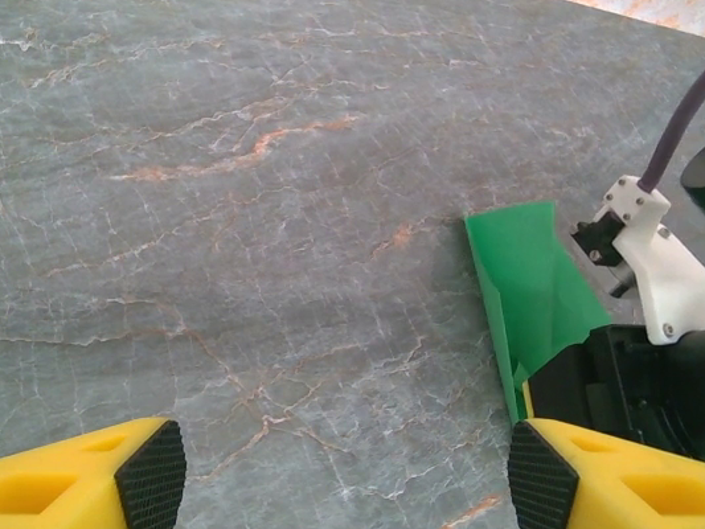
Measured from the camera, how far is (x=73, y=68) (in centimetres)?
32.9

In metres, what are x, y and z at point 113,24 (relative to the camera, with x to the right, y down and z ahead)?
(-0.169, -0.170, 0.357)

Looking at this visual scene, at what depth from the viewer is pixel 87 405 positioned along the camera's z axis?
243 mm

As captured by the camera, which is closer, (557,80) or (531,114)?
(531,114)

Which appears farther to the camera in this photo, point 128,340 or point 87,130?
point 87,130

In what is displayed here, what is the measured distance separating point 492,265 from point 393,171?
9.8cm

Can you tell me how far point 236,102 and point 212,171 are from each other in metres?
0.065

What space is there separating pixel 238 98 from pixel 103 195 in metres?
0.121

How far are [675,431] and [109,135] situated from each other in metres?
0.333

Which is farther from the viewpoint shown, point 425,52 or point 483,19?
point 483,19

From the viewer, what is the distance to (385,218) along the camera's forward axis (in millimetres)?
358

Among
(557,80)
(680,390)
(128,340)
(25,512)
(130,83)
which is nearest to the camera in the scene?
(25,512)

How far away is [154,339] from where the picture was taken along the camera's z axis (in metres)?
0.268

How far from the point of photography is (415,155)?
396 millimetres

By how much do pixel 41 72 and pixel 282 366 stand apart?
24.1 cm

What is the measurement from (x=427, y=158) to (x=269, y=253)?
157mm

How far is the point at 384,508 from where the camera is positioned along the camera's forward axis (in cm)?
26.8

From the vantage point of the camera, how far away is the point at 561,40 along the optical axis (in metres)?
0.558

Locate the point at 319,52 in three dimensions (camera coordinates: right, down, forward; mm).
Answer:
(-27, -172, 416)

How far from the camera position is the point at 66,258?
272 millimetres

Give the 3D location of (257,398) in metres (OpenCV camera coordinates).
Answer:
(-0.050, 0.070, 0.272)

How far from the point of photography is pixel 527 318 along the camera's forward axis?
344 millimetres

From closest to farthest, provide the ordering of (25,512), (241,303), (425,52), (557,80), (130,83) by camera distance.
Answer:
(25,512) → (241,303) → (130,83) → (425,52) → (557,80)
